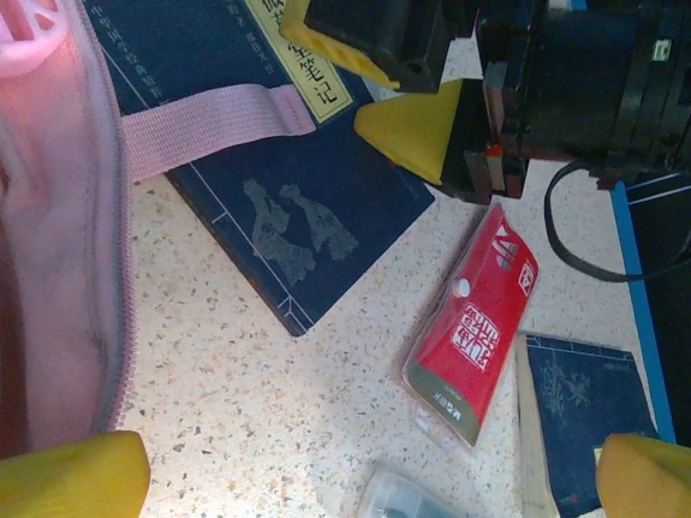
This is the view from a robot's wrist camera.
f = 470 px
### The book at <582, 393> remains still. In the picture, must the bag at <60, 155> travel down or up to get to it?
Down

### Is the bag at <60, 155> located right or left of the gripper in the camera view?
Left

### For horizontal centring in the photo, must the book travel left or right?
Left

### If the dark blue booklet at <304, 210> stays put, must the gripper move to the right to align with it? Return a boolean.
False

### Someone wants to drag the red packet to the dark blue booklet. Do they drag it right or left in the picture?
Left

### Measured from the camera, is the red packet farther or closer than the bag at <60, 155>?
Farther

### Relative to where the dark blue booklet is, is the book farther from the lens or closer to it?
Farther

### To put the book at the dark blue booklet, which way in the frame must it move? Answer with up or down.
Up

